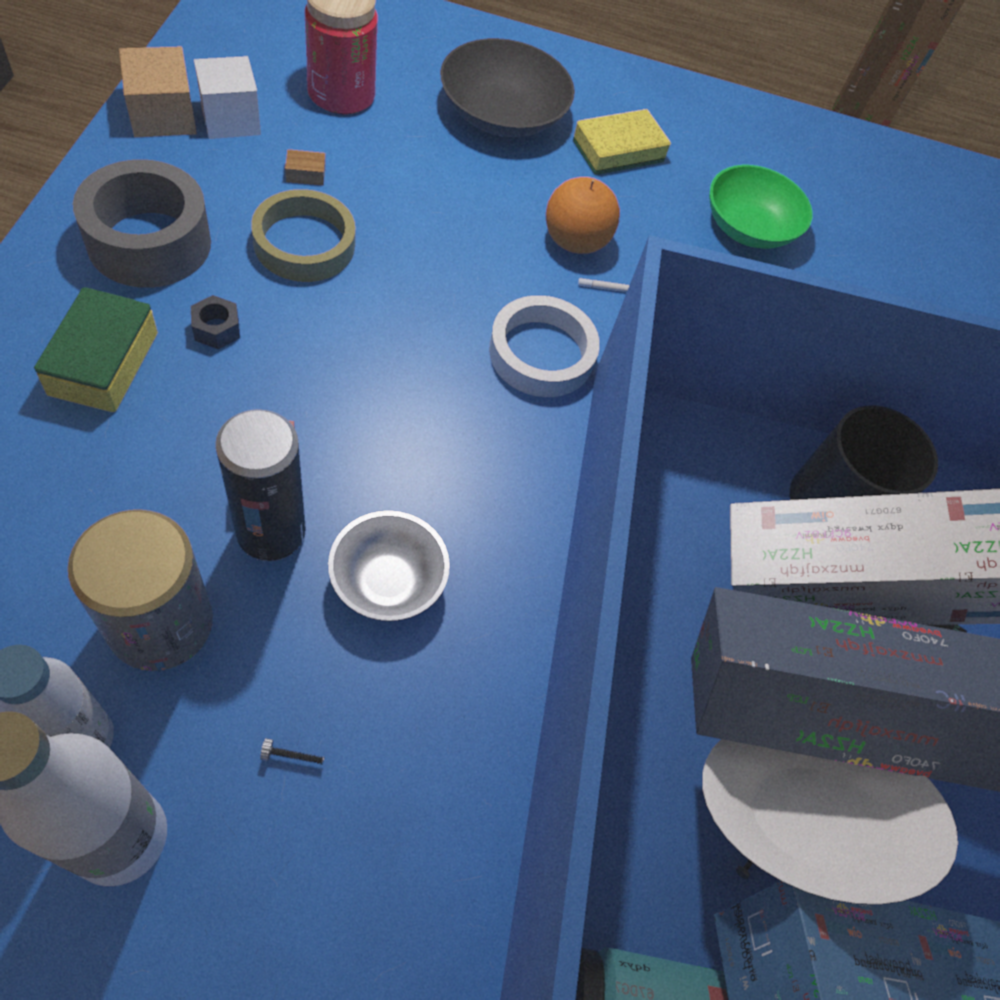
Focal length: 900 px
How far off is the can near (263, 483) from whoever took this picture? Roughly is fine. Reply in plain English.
The can near (263, 483) lies at roughly 0.59 metres from the camera.
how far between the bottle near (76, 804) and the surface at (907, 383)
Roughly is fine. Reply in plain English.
The Euclidean distance from the bottle near (76, 804) to the surface at (907, 383) measures 0.68 metres.
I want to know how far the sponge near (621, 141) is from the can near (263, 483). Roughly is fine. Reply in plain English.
Measured point to point, the sponge near (621, 141) and the can near (263, 483) are 0.59 metres apart.
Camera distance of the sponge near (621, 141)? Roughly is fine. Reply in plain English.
The camera is separated from the sponge near (621, 141) by 0.96 metres.
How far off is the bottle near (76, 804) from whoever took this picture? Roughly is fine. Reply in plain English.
From where the picture was taken, the bottle near (76, 804) is about 0.44 metres away.
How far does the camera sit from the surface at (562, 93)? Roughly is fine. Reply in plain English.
Seen from the camera, the surface at (562, 93) lies at a depth of 0.98 metres.
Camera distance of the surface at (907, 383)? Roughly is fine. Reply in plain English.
Relative to the camera, the surface at (907, 383) sits at a depth of 0.76 metres.
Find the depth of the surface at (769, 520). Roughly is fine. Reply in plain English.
In this image, the depth of the surface at (769, 520) is roughly 0.66 metres.
